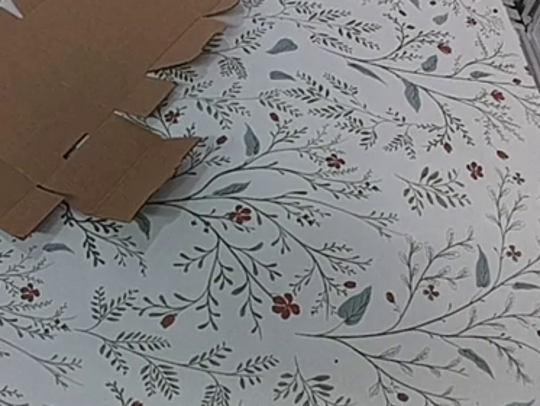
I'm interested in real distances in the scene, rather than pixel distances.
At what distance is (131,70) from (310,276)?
0.241 metres

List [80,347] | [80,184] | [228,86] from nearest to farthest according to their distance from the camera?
[80,347] < [80,184] < [228,86]

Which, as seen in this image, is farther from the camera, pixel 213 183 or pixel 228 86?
pixel 228 86

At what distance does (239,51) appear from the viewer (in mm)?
445

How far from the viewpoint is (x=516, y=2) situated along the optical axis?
1.899 feet

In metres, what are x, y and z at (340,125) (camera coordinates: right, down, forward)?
(0.061, -0.065, 0.413)

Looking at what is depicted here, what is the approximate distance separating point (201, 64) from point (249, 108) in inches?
2.61

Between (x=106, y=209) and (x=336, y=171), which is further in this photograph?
(x=336, y=171)

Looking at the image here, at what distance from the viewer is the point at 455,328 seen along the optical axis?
0.336 metres

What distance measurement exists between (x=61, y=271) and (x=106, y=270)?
3.3 centimetres

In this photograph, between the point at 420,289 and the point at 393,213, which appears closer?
the point at 420,289

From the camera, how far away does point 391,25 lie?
19.21 inches

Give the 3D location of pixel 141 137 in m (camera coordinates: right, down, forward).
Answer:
(-0.103, -0.053, 0.385)

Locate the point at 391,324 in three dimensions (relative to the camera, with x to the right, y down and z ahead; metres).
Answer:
(0.086, 0.084, 0.333)

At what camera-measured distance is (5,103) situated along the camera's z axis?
1.281 ft

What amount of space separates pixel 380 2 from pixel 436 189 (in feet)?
0.777

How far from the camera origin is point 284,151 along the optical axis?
1.295 feet

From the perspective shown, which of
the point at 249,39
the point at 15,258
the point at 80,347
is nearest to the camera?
the point at 80,347

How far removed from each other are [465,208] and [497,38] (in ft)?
0.796

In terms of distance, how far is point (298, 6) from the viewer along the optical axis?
0.487 metres

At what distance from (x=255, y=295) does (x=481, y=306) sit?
17.2cm

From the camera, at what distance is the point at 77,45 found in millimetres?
432

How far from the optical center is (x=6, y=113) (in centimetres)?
38.4
